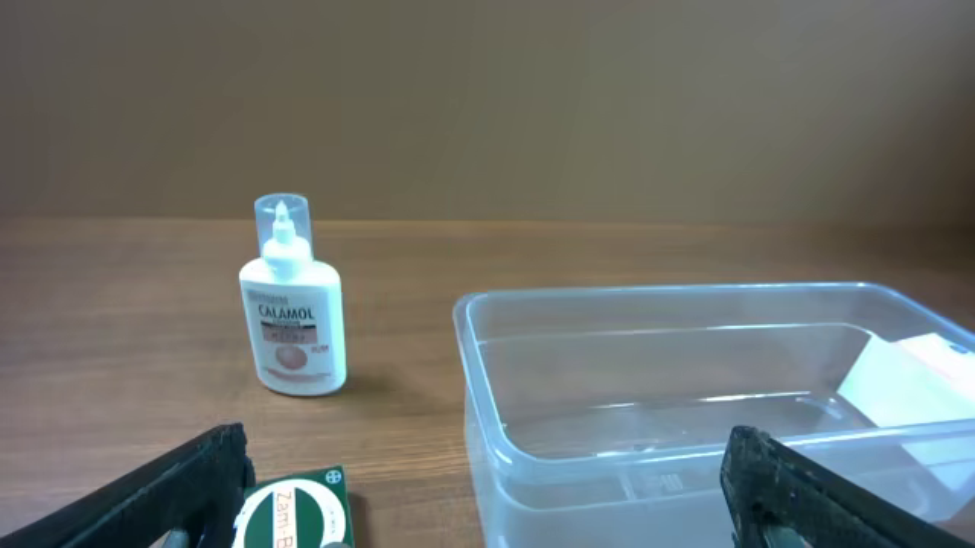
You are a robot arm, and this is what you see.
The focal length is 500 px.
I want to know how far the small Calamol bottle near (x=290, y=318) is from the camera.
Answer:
approx. 0.306 m
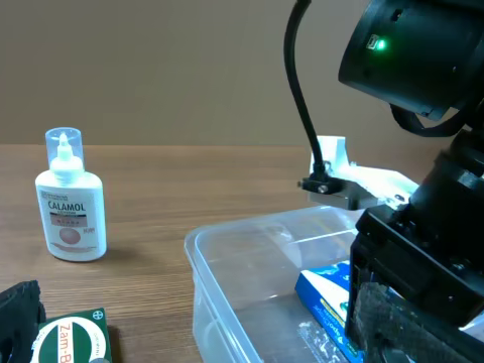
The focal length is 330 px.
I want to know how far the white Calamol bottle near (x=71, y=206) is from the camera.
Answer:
approx. 0.304 m
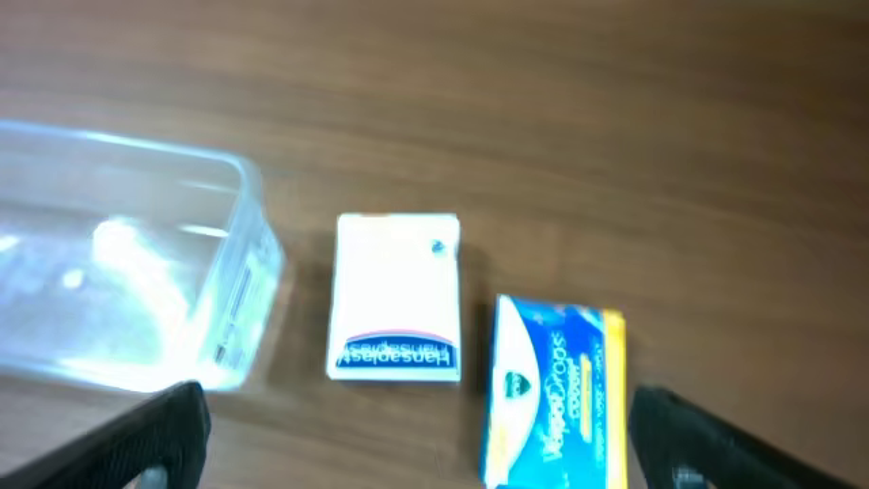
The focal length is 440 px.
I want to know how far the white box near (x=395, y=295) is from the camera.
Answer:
approx. 0.278 m
